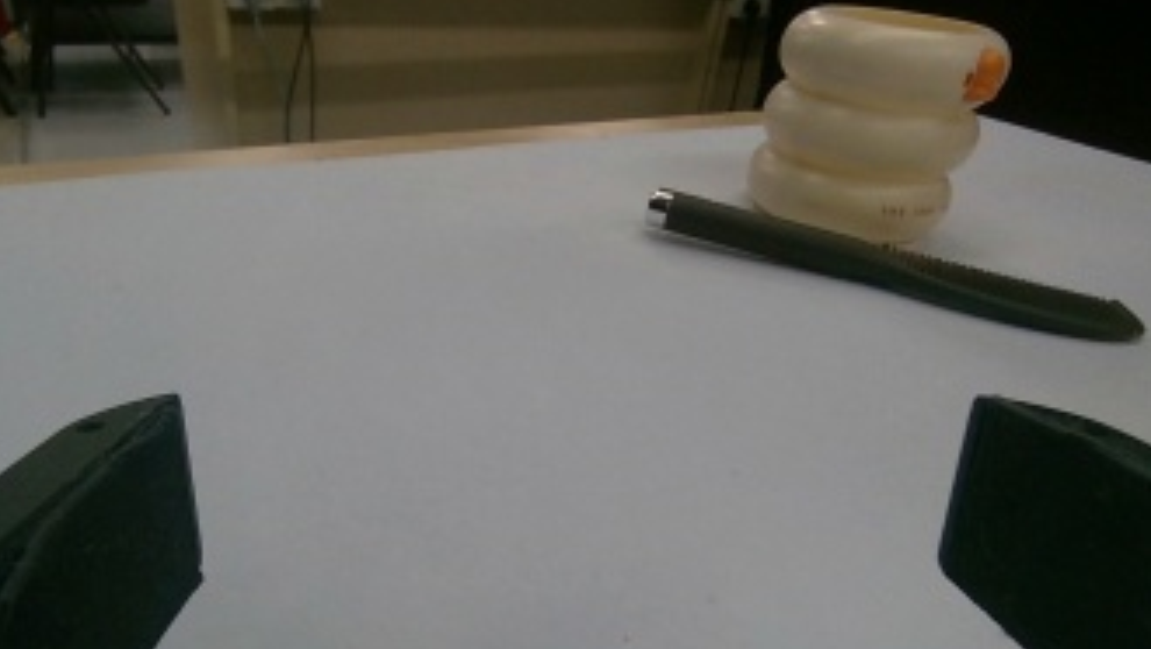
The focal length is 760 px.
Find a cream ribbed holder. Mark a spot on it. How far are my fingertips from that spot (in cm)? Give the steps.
Where the fingertips would meet: pixel (556, 422), depth ≈ 11.2 cm
Cream ribbed holder: pixel (891, 68), depth ≈ 33.9 cm
Ahead = object depth - fingertip depth = 33.9 - 11.2 = 22.7 cm
Right of the fingertips ≈ 17.1 cm
Down from the fingertips ≈ -15.6 cm
Straight-line distance = √(ahead² + right² + down²) = √(22.7² + 17.1² + (-15.6)²) = 32.4 cm
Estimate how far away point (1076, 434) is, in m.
0.08
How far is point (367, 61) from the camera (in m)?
1.52
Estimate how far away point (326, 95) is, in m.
1.52
